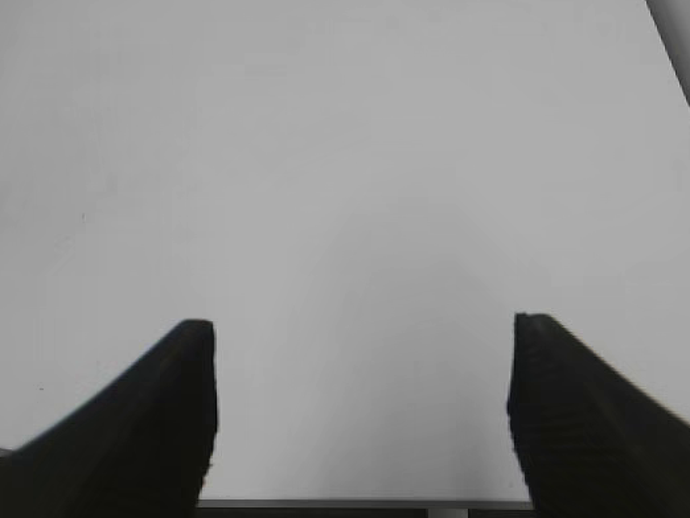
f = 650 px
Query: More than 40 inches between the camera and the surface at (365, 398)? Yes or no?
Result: No.
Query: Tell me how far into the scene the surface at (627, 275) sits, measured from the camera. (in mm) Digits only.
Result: 412
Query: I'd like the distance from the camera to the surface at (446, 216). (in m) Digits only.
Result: 0.436
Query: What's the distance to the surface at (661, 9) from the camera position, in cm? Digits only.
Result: 59.7
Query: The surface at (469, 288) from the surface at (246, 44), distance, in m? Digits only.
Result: 0.282
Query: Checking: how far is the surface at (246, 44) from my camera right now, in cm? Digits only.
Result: 53.1
